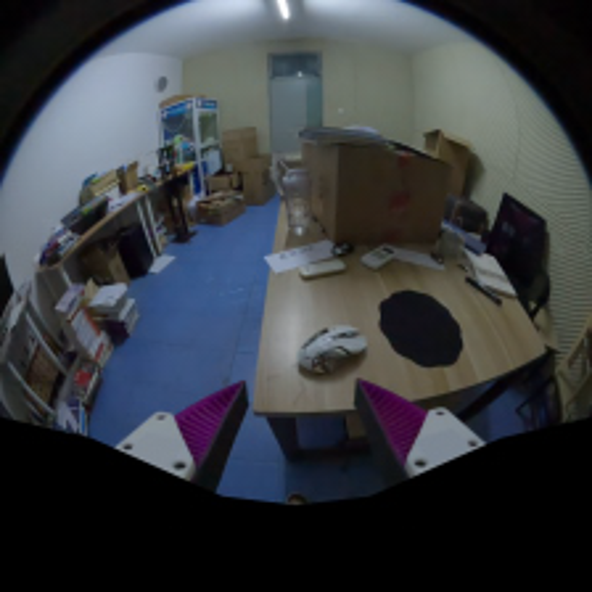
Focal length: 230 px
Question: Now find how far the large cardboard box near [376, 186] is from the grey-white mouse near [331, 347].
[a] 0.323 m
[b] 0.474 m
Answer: [b] 0.474 m

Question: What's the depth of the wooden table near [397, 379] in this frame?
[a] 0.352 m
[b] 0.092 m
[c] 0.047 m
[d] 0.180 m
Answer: [a] 0.352 m

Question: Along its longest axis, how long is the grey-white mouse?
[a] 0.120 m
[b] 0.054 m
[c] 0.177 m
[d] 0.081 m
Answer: [a] 0.120 m

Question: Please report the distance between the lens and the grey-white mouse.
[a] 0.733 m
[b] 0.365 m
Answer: [b] 0.365 m

